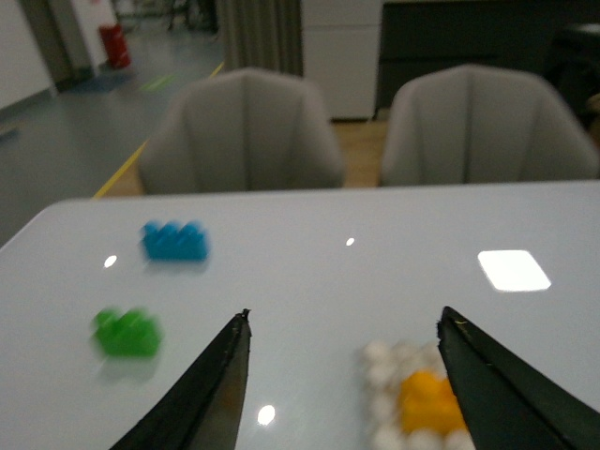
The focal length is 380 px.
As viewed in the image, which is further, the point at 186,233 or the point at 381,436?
the point at 186,233

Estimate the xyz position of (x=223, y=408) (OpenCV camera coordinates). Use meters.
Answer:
(-0.016, 0.037, 0.078)

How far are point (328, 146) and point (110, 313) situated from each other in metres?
0.592

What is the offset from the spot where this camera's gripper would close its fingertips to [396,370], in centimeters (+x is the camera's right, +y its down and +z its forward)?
(9.4, 12.9, 29.6)

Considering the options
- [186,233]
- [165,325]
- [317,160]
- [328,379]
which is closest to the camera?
[328,379]

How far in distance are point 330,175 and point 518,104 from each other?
479 mm

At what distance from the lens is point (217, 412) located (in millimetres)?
74

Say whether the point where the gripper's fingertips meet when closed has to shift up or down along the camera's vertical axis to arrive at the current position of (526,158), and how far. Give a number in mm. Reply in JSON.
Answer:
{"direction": "up", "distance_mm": 192}

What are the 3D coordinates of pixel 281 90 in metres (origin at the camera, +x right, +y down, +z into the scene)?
(-0.043, -0.328, 0.879)

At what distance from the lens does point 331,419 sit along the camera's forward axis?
380 mm

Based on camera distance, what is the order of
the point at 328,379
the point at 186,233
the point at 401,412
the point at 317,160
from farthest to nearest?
1. the point at 317,160
2. the point at 186,233
3. the point at 328,379
4. the point at 401,412

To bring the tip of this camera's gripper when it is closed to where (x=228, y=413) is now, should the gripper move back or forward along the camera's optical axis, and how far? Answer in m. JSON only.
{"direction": "back", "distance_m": 0.020}

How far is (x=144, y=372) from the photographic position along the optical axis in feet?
1.421

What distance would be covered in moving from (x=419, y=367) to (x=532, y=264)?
0.303 metres

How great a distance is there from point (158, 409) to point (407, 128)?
902mm

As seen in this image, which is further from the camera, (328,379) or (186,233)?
(186,233)

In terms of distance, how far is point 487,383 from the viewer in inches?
3.07

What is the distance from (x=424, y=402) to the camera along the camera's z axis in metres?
0.333

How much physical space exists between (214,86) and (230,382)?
90.4cm

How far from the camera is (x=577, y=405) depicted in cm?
6.6

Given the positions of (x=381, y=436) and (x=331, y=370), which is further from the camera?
(x=331, y=370)

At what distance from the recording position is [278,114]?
2.893 ft

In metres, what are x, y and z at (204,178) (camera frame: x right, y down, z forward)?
(-0.239, -0.130, 0.942)

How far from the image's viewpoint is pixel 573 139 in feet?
2.766

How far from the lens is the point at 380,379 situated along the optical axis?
389 mm

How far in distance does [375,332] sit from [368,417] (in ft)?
0.375

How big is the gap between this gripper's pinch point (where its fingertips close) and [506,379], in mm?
44
